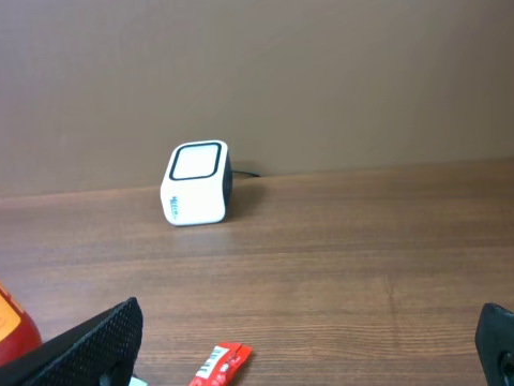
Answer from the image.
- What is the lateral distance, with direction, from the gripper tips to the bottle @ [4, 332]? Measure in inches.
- For the bottle @ [4, 332]: 9.5 inches to the left.
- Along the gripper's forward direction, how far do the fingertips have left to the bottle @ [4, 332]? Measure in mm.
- 127 millimeters or so.
